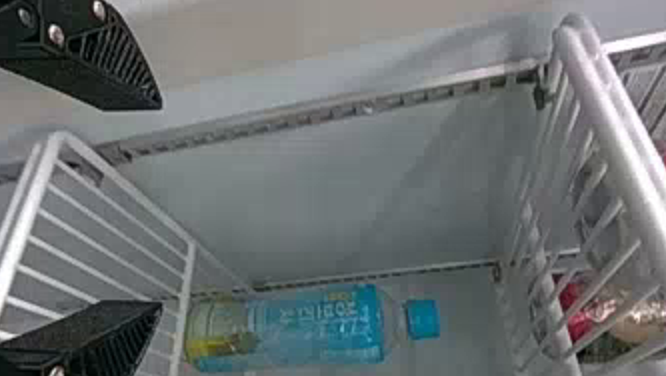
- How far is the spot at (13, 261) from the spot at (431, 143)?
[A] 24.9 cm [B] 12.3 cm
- A
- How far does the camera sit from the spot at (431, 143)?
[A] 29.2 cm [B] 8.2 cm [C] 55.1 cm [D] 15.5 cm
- A
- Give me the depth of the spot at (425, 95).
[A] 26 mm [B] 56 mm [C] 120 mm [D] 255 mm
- D
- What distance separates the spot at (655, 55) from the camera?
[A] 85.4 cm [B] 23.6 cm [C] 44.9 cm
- B
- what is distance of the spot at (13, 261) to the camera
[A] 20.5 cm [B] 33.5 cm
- A
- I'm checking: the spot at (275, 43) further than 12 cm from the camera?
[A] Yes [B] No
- A
